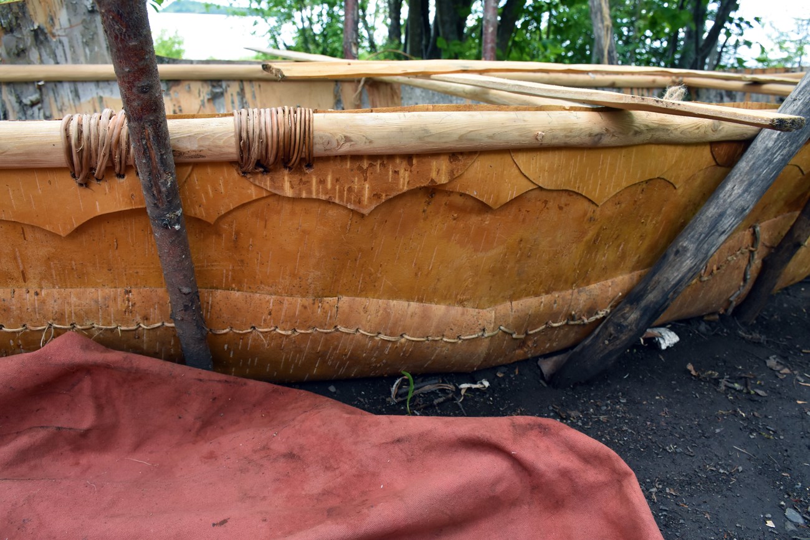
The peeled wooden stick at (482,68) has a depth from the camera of 6.5 ft.
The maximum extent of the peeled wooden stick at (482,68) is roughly 4.4 ft.
